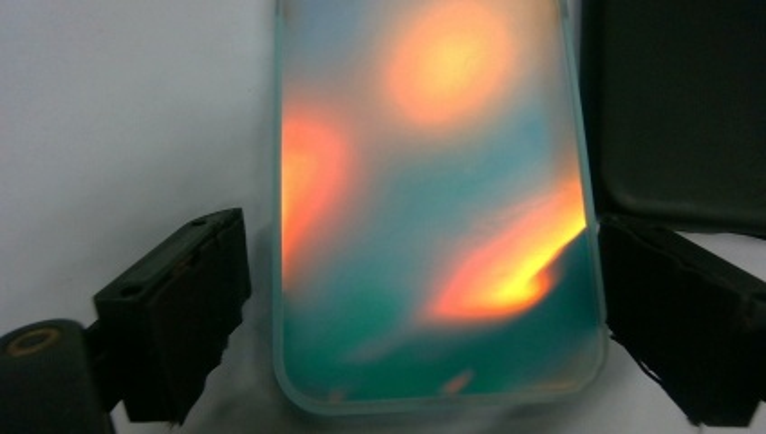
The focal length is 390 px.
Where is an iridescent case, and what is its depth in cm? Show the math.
Pixel: (438, 286)
Endpoints: (277, 207), (589, 207)
Apparent span = 589 - 277 = 312 px
Physical span: about 6.7 cm
Distance from the camera = focal length * physical span / apparent span = 390 * 6.7 / 312 = 8.4 cm
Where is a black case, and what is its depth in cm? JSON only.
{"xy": [674, 51], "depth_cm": 9.5}
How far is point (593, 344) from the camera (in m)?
0.079
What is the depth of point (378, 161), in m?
0.086
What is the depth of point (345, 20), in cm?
9.8
